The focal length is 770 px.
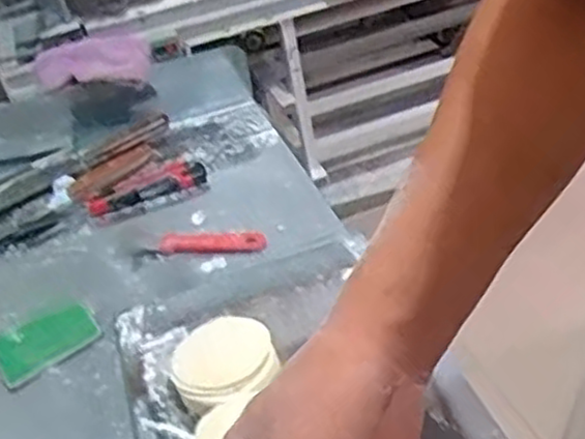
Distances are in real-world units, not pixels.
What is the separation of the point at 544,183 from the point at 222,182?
2.060ft

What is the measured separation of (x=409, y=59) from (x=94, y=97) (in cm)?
184.7

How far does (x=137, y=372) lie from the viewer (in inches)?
28.43

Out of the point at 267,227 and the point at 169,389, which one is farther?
the point at 267,227

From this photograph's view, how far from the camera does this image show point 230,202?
0.97m

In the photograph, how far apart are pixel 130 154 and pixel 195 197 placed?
12.8cm

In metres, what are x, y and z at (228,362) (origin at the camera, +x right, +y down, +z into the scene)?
(-0.055, 0.124, 0.674)

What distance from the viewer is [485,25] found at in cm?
42.3

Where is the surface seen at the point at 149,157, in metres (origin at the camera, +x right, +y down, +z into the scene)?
(-0.192, -0.084, 1.062)

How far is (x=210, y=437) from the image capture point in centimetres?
62.6

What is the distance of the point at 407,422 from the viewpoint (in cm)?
39.2

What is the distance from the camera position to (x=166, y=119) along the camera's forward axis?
3.617 ft

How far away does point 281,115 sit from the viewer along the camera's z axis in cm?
240.5

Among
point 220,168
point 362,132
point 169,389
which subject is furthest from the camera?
point 362,132

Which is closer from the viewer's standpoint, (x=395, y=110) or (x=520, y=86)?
(x=520, y=86)

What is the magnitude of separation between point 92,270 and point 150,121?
0.30 meters

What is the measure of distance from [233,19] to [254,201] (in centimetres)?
114.6

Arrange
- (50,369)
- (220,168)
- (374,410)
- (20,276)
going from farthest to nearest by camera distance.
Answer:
(220,168) > (20,276) > (50,369) > (374,410)

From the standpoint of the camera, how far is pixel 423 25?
277.3 centimetres

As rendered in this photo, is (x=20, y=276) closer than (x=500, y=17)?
No

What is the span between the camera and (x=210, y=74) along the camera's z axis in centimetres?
117.7

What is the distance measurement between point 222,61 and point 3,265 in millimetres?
462

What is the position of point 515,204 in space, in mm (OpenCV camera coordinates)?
(125, -8, 424)
